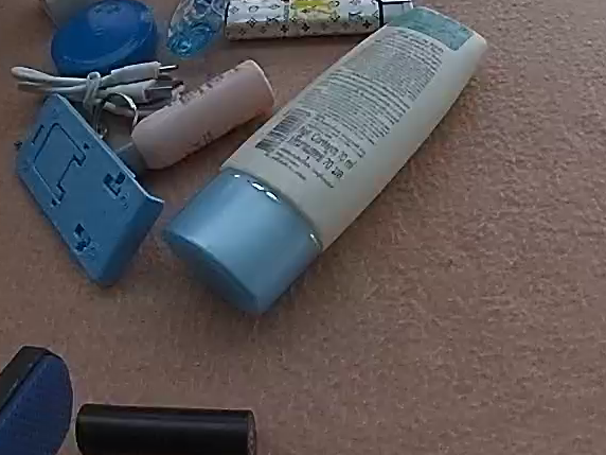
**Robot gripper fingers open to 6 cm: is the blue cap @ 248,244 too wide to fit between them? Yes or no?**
No.

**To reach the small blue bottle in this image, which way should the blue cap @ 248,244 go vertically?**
up

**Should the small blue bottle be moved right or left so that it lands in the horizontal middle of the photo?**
right

